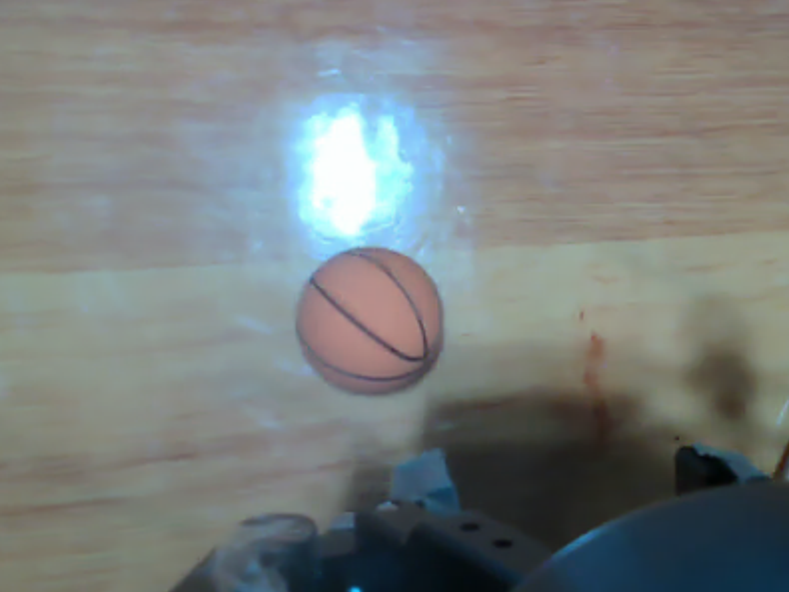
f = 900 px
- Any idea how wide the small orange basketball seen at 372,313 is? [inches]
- roughly 2.5 in
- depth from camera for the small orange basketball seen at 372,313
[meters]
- I'd say 0.401 m.
